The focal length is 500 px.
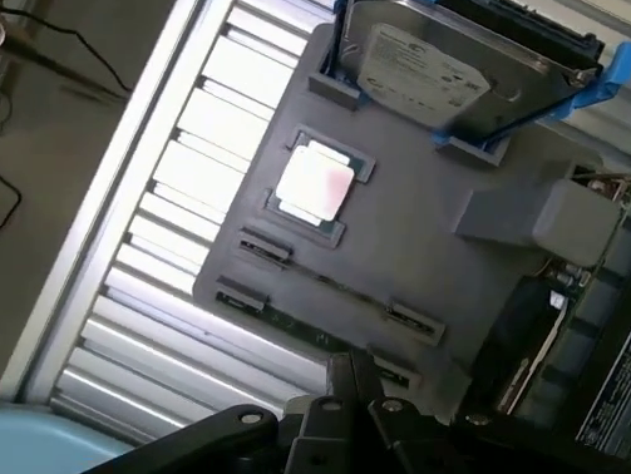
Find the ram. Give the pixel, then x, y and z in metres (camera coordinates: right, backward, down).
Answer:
(299,324), at (-0.011, -0.329, 0.057)

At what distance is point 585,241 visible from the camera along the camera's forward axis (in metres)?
0.196

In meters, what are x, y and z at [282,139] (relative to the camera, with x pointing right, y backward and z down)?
(-0.022, -0.329, -0.065)

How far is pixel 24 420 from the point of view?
307 mm

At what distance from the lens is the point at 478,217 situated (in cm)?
29.6

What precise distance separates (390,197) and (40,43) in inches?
45.21

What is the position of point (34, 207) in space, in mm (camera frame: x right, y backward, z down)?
(-679, -1180, -71)

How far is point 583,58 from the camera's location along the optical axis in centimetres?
18.1

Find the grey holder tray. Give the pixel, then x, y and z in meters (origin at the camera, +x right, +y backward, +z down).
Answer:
(415, 240), at (0.067, -0.333, 0.002)

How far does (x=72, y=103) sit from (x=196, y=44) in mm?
988

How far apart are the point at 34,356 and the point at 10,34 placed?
274 millimetres

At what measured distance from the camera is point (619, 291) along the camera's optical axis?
13.45 inches

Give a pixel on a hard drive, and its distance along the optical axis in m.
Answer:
[452,65], 0.216 m

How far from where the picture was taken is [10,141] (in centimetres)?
117.3

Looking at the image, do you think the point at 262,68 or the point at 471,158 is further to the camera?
the point at 262,68

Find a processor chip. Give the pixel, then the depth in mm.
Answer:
[318,183], 317 mm

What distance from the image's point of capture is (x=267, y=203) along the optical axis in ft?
1.058

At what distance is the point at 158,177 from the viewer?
0.338 m

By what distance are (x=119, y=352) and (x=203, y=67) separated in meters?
0.210

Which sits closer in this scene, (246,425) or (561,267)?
(246,425)

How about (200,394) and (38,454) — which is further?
(200,394)
